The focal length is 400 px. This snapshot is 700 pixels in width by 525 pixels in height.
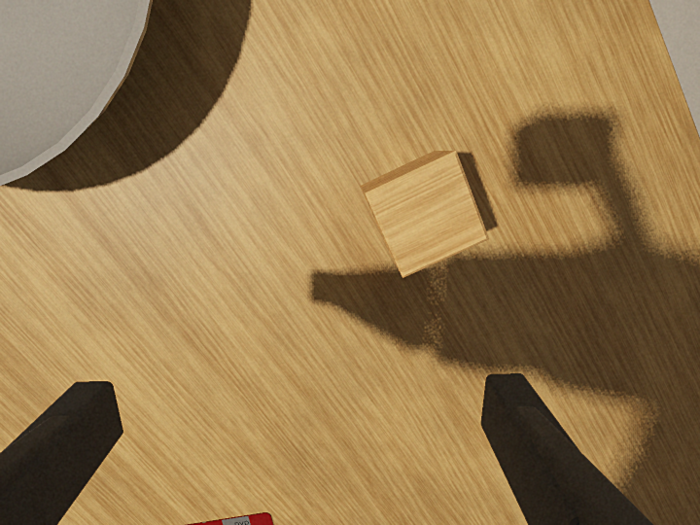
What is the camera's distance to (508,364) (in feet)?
0.69

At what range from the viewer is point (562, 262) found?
198mm

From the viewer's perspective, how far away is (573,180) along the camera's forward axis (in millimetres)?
187

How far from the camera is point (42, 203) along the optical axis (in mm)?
182

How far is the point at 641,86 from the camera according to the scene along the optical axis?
178 mm

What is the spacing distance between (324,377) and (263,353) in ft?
0.11

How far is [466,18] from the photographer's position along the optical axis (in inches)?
6.62

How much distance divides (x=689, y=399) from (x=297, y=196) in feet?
0.78

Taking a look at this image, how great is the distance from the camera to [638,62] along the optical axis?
0.574 ft

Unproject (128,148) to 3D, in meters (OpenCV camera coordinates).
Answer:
(-0.097, -0.050, 0.177)

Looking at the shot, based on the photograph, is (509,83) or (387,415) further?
(387,415)

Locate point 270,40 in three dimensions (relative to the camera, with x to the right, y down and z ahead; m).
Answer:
(-0.033, -0.092, 0.168)

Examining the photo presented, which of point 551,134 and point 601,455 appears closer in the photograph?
point 551,134

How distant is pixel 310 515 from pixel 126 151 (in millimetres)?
217

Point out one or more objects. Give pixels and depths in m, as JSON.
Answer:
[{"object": "block", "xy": [425, 211], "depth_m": 0.152}]

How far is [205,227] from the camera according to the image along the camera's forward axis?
187 mm

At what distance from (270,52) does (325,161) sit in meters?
0.05
